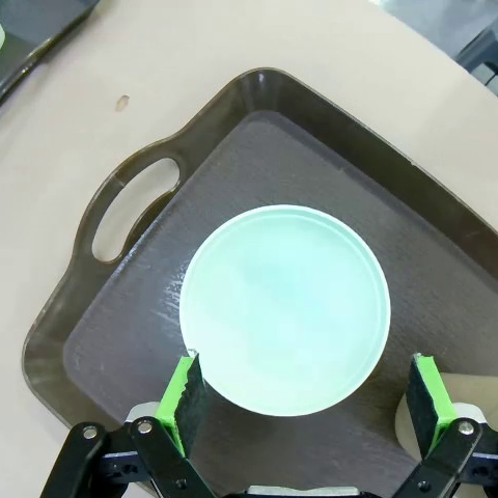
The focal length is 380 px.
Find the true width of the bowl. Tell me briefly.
113 mm wide.
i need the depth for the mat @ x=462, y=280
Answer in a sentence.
It's roughly 264 mm from the lens.
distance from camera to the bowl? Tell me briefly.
About 215 mm.
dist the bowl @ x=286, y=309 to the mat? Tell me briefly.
Around 138 mm.
